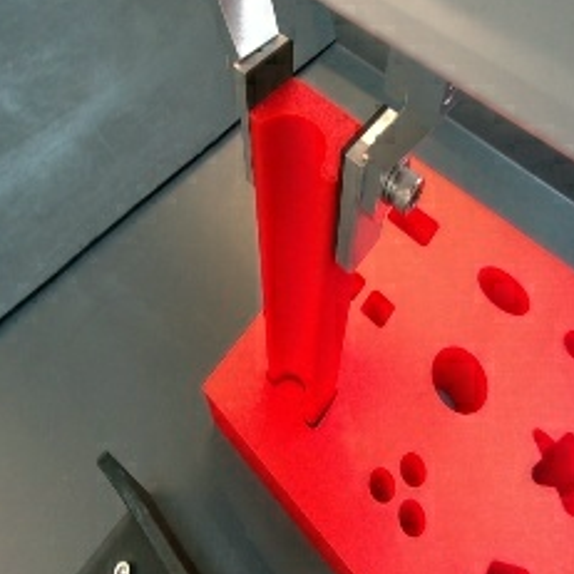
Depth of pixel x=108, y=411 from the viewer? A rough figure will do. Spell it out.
Twenty-nine centimetres
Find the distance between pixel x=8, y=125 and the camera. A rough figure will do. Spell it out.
Thirty-two centimetres
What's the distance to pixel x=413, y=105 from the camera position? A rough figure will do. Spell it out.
Ten centimetres
